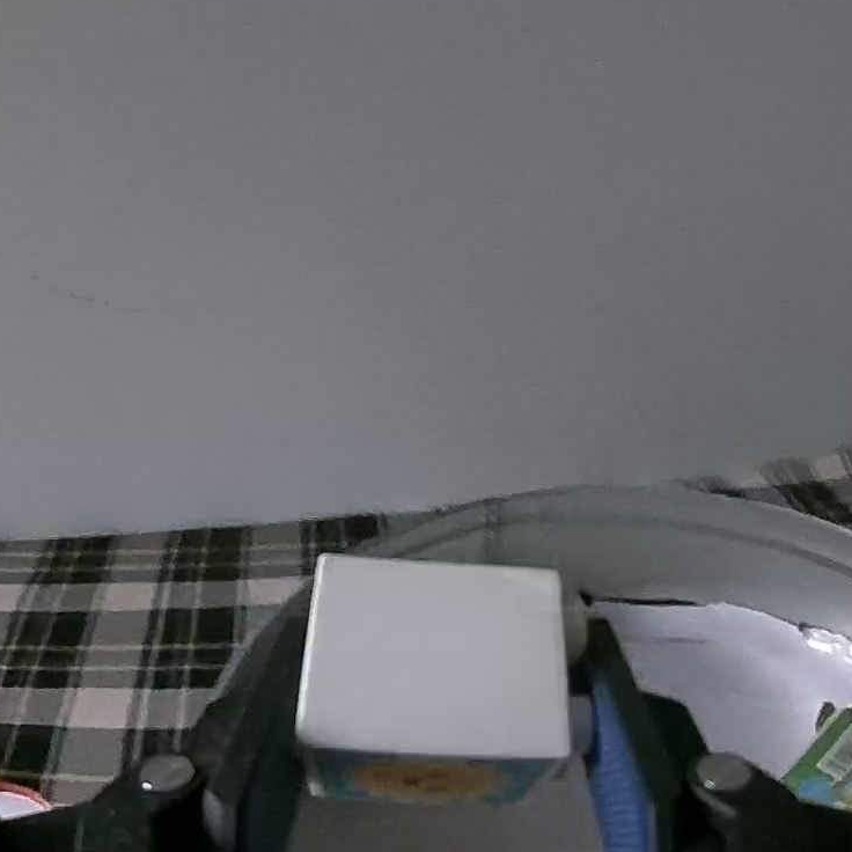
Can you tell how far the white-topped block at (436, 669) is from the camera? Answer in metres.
Looking through the camera, the white-topped block at (436, 669) is about 0.097 metres away.
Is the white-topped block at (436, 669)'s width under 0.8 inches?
no
